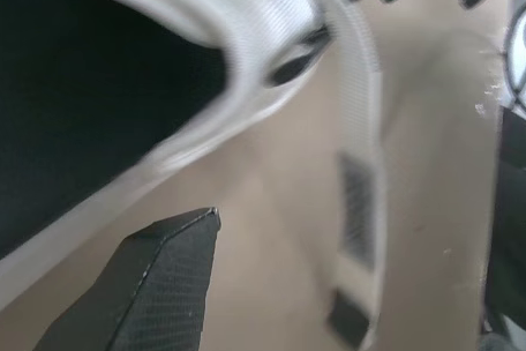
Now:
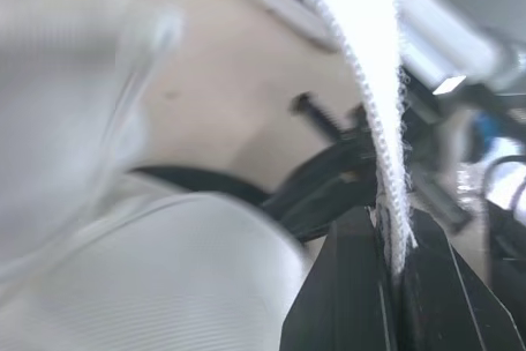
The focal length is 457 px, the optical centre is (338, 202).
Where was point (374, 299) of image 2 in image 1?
on the gripper
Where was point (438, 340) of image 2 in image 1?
on the gripper
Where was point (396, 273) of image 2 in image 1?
moved
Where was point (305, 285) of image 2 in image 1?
on the gripper
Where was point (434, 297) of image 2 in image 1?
on the gripper
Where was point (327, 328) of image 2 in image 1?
on the gripper
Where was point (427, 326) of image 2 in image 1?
on the gripper
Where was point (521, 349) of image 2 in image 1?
on the gripper
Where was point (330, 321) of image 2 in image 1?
on the gripper
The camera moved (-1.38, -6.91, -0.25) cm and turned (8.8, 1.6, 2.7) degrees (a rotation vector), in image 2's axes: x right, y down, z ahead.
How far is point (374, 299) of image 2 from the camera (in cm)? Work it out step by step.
In image 1: it moves with the camera, so can't triangulate
Depth by eye ≈ 6.3 cm
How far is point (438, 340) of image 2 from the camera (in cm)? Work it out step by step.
In image 1: it moves with the camera, so can't triangulate
Depth by eye ≈ 5.9 cm
